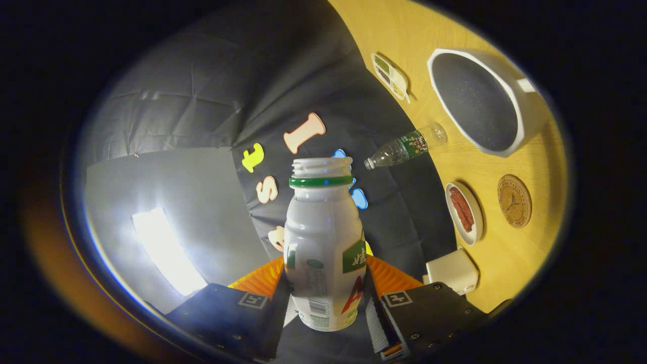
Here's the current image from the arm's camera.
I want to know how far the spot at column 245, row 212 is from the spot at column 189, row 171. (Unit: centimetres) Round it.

66 cm

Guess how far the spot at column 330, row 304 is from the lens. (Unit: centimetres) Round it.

9 cm

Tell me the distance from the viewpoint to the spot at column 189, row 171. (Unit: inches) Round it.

37 in

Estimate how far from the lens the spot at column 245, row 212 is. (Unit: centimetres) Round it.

133 cm

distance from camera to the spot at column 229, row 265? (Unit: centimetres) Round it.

108 cm

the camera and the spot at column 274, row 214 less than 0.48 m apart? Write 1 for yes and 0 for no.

0

